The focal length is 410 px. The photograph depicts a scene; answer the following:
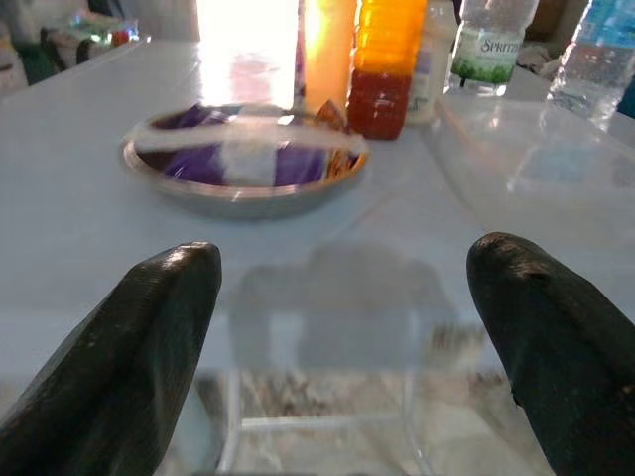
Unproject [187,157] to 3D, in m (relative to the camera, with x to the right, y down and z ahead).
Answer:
(-0.088, -0.053, 0.260)

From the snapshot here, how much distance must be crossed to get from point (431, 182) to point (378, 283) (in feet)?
0.446

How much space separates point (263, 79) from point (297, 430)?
749 mm

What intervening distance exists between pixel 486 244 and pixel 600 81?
1.369ft

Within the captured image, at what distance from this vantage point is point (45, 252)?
8.59 inches

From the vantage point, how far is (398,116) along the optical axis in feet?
1.263

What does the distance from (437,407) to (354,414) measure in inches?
8.26

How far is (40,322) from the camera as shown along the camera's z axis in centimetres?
18.1

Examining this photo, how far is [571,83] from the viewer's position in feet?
1.376

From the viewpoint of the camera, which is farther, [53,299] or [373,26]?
[373,26]

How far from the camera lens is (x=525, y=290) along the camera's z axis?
0.076 meters

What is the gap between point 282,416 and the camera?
946mm

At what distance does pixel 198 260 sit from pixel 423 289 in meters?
0.154

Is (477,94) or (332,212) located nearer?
(332,212)

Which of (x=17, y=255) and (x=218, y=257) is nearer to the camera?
(x=218, y=257)

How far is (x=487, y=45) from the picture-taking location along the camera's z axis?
1.313ft

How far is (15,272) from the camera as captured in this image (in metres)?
0.204

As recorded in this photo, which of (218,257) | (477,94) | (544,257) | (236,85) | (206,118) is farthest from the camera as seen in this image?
(236,85)

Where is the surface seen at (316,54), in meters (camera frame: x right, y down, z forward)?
(-0.007, -0.164, 0.357)

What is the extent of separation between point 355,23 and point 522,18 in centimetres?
16.9

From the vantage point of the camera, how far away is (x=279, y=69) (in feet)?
2.145

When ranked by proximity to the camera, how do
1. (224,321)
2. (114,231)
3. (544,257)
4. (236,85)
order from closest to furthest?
1. (544,257)
2. (224,321)
3. (114,231)
4. (236,85)

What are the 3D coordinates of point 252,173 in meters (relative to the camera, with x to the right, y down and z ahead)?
(-0.045, -0.042, 0.256)
